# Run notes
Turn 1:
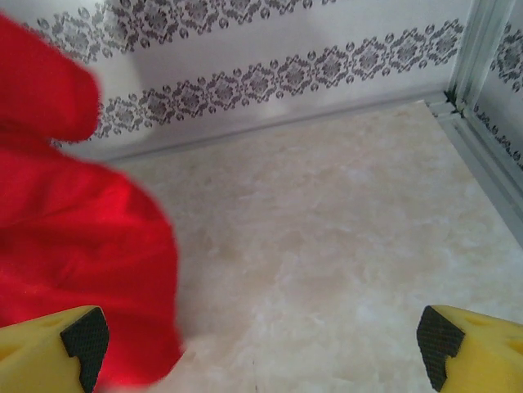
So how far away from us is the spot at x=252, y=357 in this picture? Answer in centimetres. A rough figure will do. 34 cm
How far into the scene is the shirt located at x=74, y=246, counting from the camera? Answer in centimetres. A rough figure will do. 23 cm
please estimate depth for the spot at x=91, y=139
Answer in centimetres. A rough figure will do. 58 cm
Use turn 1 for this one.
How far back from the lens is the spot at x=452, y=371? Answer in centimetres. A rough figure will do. 8 cm
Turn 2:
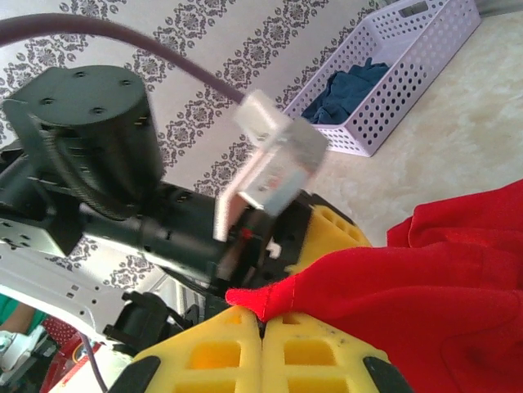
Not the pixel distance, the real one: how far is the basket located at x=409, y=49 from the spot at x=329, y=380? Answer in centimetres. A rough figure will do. 54 cm
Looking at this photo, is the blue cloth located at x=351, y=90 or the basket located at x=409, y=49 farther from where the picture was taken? The blue cloth
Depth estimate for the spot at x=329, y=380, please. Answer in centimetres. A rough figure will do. 6 cm
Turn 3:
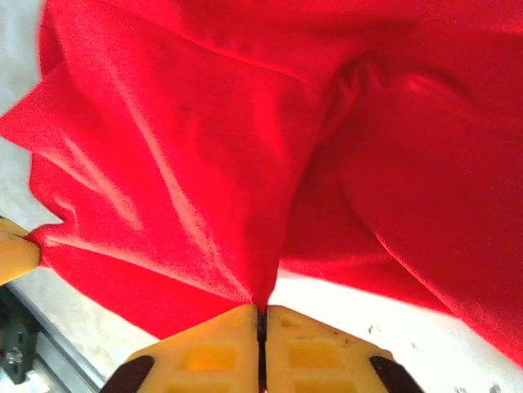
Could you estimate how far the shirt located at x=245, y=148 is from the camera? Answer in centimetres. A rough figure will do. 14 cm
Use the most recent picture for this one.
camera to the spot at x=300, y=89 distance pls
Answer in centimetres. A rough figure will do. 15 cm
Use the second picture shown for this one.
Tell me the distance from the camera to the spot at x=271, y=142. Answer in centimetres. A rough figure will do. 15 cm
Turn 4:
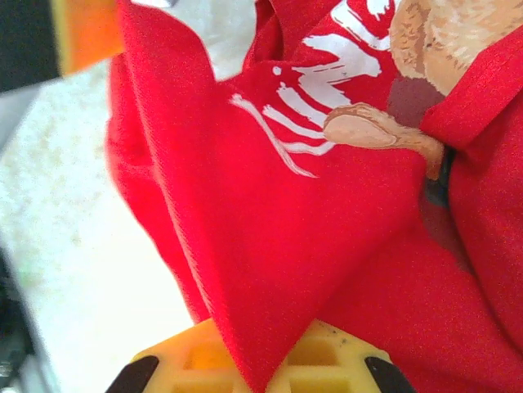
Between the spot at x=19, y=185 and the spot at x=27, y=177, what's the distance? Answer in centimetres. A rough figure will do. 2 cm
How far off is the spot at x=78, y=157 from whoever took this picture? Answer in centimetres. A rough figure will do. 41 cm
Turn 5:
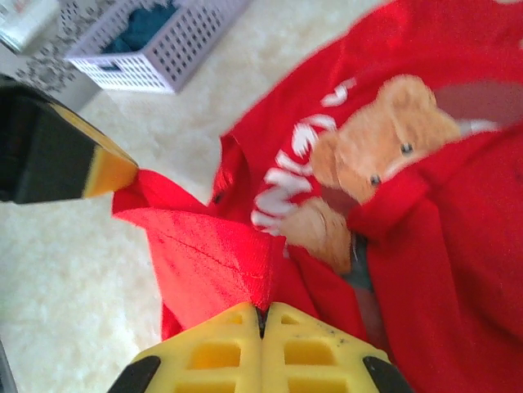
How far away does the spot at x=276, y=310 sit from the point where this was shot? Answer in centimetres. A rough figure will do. 8 cm
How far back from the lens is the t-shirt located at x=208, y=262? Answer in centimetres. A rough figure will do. 13 cm
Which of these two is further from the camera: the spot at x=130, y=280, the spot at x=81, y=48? The spot at x=81, y=48
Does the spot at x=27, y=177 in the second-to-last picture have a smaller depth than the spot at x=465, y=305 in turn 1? No
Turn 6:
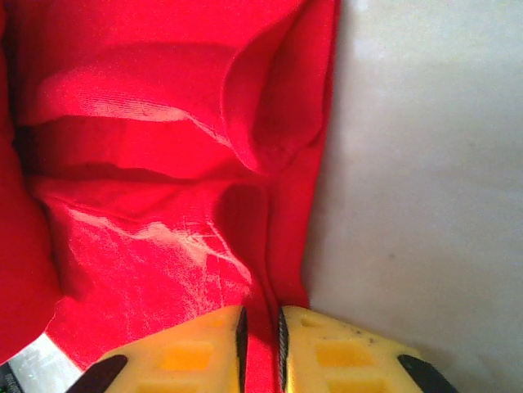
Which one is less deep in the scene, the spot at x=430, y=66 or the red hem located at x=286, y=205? The spot at x=430, y=66
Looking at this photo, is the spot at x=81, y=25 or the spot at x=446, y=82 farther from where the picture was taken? The spot at x=81, y=25
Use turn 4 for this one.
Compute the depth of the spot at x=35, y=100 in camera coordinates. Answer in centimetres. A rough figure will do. 54 cm
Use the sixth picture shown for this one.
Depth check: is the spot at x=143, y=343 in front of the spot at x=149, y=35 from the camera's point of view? Yes
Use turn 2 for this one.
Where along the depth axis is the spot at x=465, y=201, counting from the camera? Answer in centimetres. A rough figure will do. 32 cm
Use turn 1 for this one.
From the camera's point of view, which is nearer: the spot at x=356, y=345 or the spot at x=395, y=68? The spot at x=356, y=345
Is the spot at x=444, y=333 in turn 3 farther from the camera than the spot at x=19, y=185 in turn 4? No
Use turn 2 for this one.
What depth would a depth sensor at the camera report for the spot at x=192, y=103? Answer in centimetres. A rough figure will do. 68 cm
